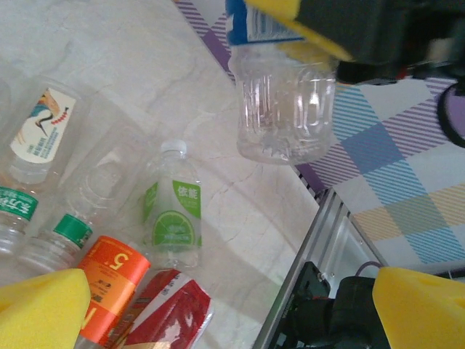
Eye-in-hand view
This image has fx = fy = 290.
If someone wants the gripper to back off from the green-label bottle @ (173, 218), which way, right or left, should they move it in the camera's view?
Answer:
Right
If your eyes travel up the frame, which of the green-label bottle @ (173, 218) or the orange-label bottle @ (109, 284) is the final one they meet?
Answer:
The green-label bottle
